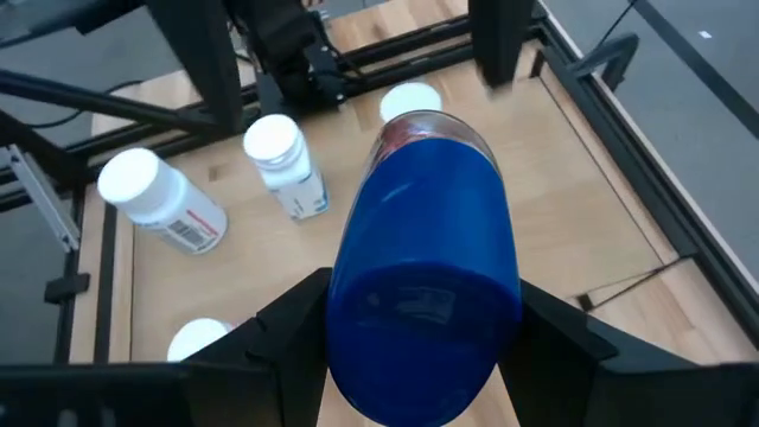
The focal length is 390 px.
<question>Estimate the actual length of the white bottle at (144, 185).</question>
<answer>0.103 m</answer>
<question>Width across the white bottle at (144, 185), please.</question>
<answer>0.047 m</answer>
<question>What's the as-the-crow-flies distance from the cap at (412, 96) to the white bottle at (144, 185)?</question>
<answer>0.198 m</answer>
